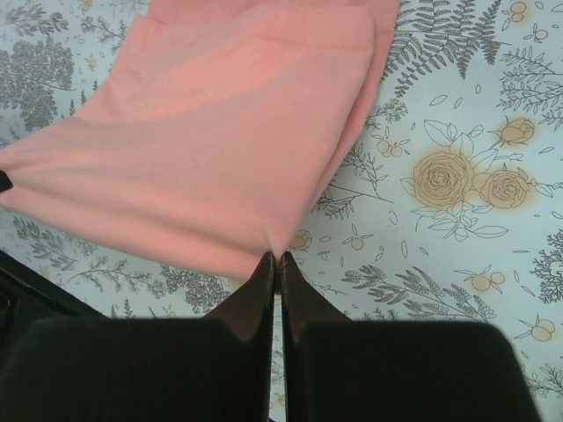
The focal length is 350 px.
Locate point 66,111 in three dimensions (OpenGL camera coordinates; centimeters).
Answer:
(-23.5, 11.3, -37.4)

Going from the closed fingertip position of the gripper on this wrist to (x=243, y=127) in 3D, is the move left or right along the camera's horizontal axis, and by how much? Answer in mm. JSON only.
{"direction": "left", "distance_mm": 26}

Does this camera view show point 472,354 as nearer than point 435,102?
Yes

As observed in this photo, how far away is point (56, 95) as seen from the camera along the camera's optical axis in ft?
1.24

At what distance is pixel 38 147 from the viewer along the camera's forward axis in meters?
0.25

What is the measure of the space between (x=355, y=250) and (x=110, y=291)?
0.25 meters

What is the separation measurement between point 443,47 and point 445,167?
0.284ft

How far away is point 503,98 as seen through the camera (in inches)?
9.23

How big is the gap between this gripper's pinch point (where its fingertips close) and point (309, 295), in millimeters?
55

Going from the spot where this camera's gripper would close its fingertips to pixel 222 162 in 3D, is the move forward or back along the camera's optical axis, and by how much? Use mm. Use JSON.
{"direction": "forward", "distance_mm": 78}

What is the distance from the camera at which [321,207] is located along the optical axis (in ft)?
0.91

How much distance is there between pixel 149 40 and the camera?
0.31 meters

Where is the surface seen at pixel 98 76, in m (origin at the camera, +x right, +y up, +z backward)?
(-0.192, 0.144, -0.358)

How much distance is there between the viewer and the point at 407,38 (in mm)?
255

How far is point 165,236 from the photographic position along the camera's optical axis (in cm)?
18.5

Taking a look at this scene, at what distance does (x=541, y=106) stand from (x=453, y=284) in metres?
0.13

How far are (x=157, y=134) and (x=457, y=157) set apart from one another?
0.712ft

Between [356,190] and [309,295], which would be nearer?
[309,295]

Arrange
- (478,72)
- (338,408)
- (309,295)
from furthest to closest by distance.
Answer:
(478,72), (309,295), (338,408)

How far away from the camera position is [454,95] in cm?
24.5

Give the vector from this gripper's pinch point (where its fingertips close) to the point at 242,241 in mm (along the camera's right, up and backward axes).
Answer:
(-18, 6, -17)

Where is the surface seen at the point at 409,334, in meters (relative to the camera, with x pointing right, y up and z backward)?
(0.012, -0.012, -0.033)

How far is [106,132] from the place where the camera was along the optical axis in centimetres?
26.2

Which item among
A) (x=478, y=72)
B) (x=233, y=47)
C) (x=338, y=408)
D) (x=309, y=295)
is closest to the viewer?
(x=338, y=408)

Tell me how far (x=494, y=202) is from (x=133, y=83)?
0.30 m

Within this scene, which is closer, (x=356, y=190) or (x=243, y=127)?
(x=243, y=127)

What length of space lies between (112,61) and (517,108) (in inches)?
14.38
